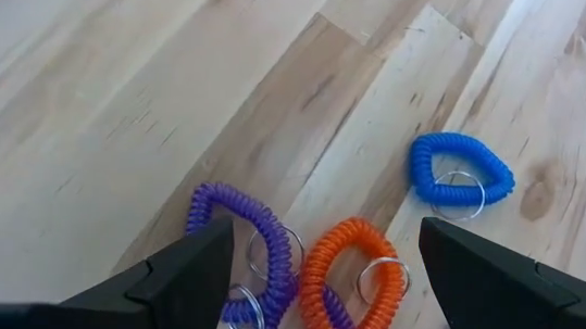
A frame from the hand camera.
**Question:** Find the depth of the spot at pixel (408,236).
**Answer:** approximately 16.6 cm

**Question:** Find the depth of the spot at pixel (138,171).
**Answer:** approximately 14.5 cm

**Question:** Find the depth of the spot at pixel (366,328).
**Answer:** approximately 13.6 cm

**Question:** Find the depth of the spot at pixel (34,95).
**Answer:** approximately 14.2 cm

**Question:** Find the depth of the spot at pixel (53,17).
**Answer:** approximately 15.1 cm

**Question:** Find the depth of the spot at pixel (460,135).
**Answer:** approximately 17.5 cm

